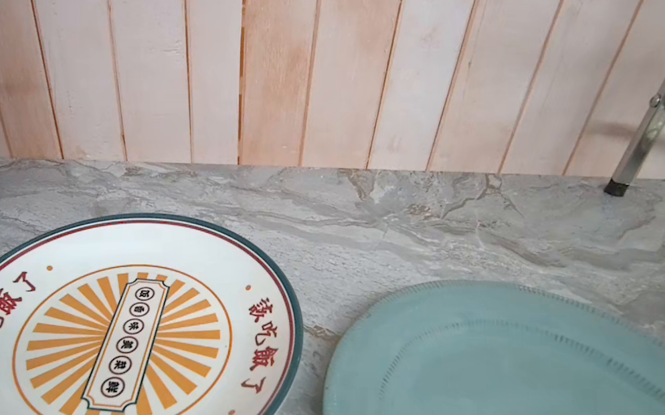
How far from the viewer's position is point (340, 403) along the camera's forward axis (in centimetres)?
21.5

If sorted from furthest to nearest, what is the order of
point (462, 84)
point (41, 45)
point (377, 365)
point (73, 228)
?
point (462, 84) > point (41, 45) > point (73, 228) > point (377, 365)

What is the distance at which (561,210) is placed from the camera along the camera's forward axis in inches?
18.05

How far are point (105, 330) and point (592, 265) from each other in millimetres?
361

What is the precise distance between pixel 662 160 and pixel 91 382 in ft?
1.95

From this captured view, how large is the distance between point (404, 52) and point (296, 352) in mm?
316

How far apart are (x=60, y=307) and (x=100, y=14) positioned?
26.3 centimetres

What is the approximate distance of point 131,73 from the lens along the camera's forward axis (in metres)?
0.42

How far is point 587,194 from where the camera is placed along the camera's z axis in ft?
1.62

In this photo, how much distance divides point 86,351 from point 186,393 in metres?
0.07

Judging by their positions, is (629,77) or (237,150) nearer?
(237,150)

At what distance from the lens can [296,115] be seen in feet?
1.53

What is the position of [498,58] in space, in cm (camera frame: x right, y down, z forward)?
(14.6, -12.5, 48.2)

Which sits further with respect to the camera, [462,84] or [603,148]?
[603,148]

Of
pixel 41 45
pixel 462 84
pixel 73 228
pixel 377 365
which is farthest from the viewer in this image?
pixel 462 84

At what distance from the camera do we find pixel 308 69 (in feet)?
1.48

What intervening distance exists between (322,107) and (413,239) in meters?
0.16

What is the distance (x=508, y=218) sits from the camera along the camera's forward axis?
1.417 ft

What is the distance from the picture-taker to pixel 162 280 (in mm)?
286

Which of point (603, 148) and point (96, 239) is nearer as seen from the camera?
point (96, 239)

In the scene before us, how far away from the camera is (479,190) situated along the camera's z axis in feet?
1.54

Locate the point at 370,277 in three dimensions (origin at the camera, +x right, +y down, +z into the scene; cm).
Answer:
(2.4, 4.9, 33.4)

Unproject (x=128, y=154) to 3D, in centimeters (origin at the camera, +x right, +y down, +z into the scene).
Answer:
(-21.4, -5.2, 44.8)
